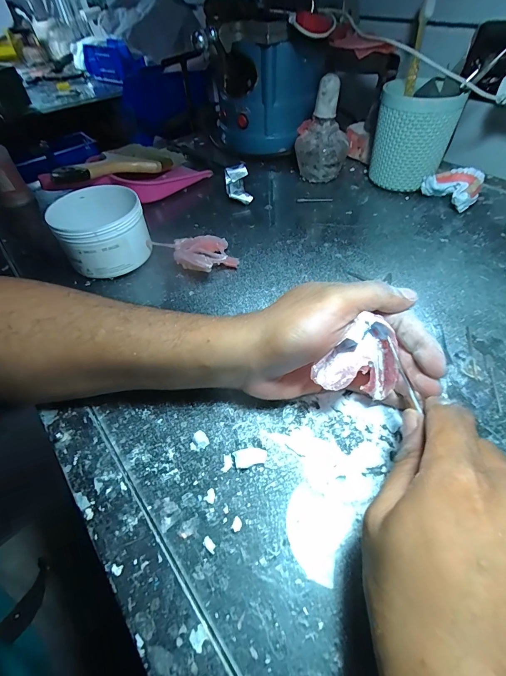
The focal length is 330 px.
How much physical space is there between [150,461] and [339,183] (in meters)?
0.451

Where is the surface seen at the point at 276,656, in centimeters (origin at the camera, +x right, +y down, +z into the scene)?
(1.1, 15.5, 16.0)

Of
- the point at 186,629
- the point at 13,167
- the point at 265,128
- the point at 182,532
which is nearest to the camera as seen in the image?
the point at 186,629

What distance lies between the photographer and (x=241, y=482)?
8.36 inches

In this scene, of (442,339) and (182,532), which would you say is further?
(442,339)

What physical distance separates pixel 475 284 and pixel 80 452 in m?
0.381

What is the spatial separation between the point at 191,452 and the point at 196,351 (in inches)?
2.87

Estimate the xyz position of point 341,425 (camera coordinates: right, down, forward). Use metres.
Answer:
(0.064, 0.062, 0.235)

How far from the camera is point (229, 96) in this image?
1.689 feet

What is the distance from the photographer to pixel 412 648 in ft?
0.360

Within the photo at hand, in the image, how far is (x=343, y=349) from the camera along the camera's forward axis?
0.218 m

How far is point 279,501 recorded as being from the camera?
8.03 inches

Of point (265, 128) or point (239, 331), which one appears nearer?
point (239, 331)

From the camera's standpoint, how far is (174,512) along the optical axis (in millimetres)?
204

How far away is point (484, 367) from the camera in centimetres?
26.0

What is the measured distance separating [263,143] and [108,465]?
0.505 m

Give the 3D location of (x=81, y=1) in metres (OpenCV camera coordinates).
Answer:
(-0.532, -1.043, 1.020)

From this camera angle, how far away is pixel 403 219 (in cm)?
41.0

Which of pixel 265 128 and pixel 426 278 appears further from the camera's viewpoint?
pixel 265 128

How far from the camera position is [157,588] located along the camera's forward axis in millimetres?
181

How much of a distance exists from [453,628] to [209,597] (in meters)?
0.121

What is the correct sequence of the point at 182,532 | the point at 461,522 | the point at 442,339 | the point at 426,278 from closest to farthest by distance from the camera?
the point at 461,522
the point at 182,532
the point at 442,339
the point at 426,278

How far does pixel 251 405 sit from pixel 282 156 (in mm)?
440
